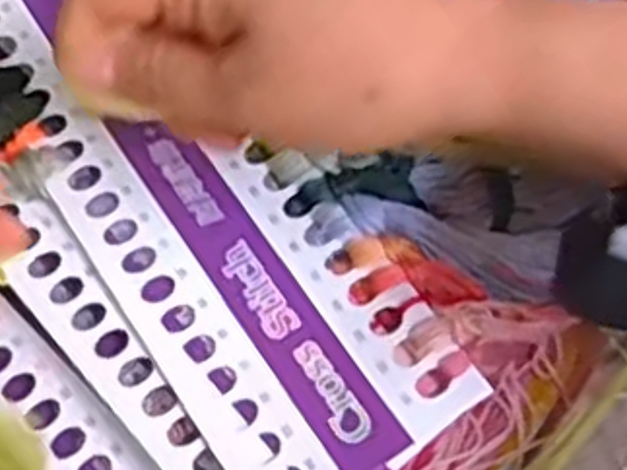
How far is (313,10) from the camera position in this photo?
12.28 inches

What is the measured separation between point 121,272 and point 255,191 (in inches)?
2.13

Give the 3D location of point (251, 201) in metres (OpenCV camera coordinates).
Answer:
(-0.022, -0.012, 0.397)

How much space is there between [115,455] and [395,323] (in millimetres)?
99

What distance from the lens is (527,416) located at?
16.37 inches

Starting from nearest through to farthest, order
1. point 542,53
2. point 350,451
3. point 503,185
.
point 542,53 < point 350,451 < point 503,185

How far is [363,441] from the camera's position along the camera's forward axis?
1.167 ft

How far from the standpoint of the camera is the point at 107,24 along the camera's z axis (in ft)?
1.12

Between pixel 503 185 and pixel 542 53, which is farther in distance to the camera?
pixel 503 185

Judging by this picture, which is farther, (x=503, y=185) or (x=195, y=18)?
(x=503, y=185)

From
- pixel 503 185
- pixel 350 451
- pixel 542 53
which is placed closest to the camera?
pixel 542 53

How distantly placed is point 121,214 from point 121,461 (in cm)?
8.7

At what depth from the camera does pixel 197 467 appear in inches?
14.02

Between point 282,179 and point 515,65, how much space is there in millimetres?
117

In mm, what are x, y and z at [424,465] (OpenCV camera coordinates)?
(40, 82, 401)

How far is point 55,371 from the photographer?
1.248ft

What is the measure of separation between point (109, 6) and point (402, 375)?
0.489 feet

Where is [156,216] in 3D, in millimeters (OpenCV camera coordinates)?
(-55, -7, 398)

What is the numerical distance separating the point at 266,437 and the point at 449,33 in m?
0.14

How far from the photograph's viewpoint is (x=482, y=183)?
1.333 ft

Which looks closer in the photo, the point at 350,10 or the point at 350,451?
the point at 350,10

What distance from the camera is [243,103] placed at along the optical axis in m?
0.32

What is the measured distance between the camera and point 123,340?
0.38m
